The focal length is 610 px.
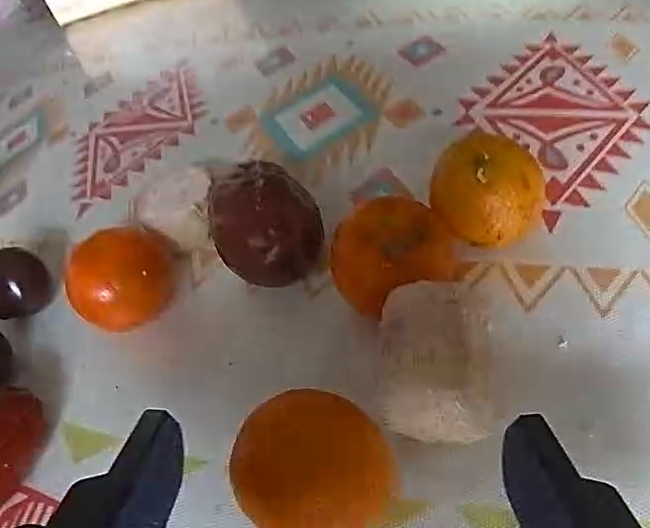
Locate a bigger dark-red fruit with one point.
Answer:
[268,223]

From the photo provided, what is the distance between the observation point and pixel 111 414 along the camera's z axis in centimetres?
17.4

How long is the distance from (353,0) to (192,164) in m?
0.133

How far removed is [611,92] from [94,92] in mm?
262

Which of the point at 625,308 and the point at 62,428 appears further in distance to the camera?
the point at 62,428

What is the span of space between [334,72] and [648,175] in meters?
0.140

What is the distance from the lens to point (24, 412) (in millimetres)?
161

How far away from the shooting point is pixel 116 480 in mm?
93

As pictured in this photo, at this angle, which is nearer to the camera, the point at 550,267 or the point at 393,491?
the point at 393,491

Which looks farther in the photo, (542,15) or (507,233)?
(542,15)

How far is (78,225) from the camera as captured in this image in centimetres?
23.9

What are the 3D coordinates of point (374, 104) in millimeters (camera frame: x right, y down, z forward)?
(19, -63, 235)

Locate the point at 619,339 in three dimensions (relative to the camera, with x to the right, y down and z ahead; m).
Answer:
(0.077, 0.020, 0.146)

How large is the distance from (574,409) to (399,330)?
0.050 m

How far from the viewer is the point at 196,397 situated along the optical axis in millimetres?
170

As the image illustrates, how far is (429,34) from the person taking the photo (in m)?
0.259

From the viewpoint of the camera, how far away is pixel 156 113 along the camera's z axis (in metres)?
0.277

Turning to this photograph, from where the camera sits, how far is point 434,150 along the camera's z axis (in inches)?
8.23
